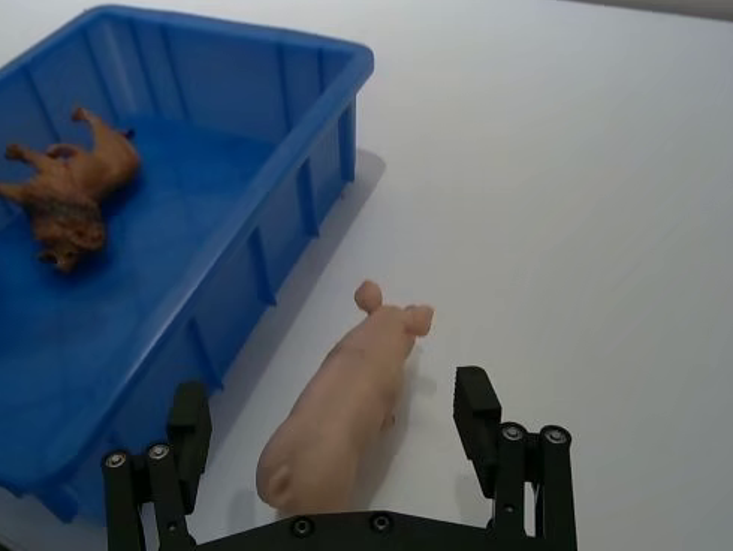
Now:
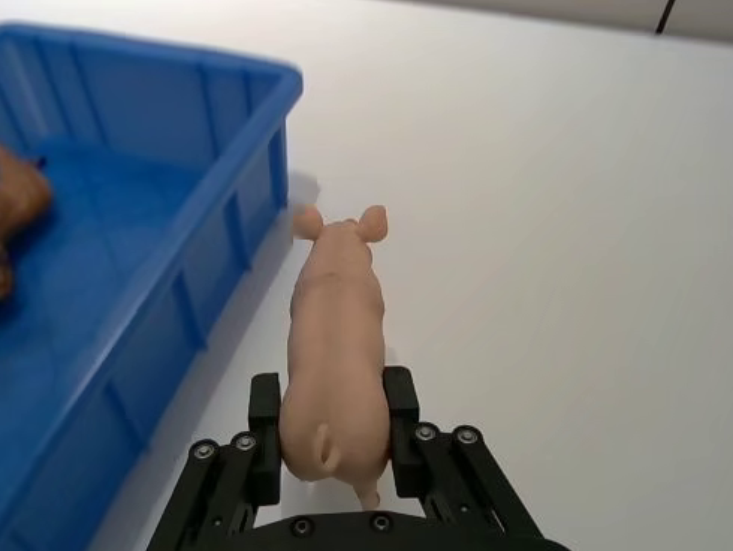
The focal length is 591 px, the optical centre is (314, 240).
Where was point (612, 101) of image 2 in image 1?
[685, 89]
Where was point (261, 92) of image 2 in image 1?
[333, 69]
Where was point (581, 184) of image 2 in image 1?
[645, 170]
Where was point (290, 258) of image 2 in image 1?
[354, 227]
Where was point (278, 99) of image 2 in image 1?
[350, 77]
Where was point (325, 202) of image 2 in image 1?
[389, 178]
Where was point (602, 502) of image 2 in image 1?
[640, 467]
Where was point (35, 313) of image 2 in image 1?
[123, 266]
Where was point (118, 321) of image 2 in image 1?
[202, 266]
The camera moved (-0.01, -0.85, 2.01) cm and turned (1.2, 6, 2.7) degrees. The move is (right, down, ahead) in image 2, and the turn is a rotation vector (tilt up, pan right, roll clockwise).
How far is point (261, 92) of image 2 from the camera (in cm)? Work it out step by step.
Match in image 1: (333, 69)
Lens distortion: small
Without the rotation = (333, 69) rotated by (-1.2, -6, -2.7) degrees = (263, 83)
Shift in y = 83 - 92 = -9 px, too small to triangulate
Depth by eye: about 27.9 cm
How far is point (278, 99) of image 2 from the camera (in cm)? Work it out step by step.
Match in image 1: (350, 77)
Lens distortion: small
Without the rotation = (350, 77) rotated by (-1.2, -6, -2.7) degrees = (281, 90)
Shift in y = 90 - 99 = -9 px, too small to triangulate
Depth by eye: about 25.6 cm
